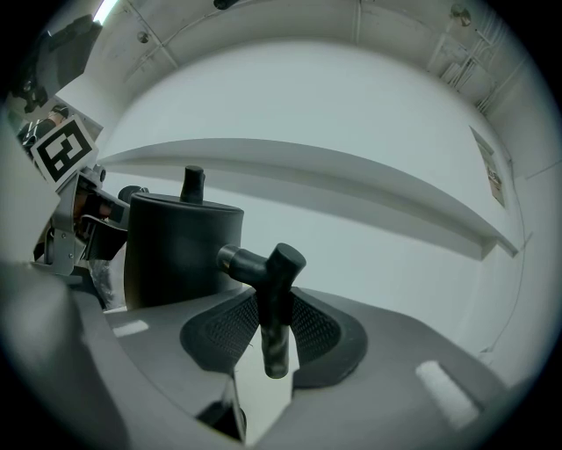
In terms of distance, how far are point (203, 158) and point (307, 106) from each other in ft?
1.815

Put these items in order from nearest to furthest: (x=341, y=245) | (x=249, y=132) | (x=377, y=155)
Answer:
(x=377, y=155) < (x=249, y=132) < (x=341, y=245)

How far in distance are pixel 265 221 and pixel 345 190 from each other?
33.6cm

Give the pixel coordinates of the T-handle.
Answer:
(274, 295)

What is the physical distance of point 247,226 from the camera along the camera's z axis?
0.518 metres

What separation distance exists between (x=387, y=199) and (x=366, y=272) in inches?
12.10

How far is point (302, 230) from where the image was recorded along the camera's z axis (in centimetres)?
48.4

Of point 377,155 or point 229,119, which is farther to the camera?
point 229,119

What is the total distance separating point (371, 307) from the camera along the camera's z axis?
1.299 feet

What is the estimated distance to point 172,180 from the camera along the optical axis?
61.8cm

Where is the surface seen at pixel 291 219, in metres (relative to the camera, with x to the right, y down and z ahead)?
(0.047, -0.012, 0.495)

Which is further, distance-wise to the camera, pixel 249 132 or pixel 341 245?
pixel 341 245

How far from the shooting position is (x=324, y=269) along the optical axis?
455 mm

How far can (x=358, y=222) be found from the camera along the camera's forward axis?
456mm

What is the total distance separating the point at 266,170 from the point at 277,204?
157mm

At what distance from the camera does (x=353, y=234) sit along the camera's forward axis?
45.4 cm

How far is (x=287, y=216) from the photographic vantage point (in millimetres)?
499

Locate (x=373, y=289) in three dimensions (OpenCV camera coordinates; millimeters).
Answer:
(361, 258, 414)
